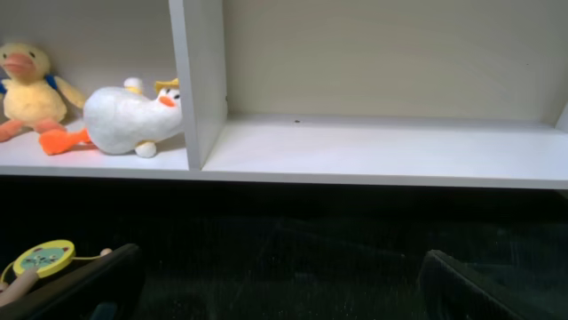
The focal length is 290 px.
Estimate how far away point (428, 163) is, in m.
0.347
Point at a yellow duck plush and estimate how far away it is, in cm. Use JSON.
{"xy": [34, 105], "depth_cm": 37.0}
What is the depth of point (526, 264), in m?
0.319
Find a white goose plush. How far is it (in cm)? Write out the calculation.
Position in the image: (130, 121)
Edges: (110, 153), (112, 87)
Span in pixels = √((112 - 110)² + (153 - 87)²) = 66 px
Actual span ≈ 7.4 cm
Distance from the camera = focal length · actual span / span in pixels = 290 · 7.4 / 66 = 32.5 cm
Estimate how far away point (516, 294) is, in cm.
28.5
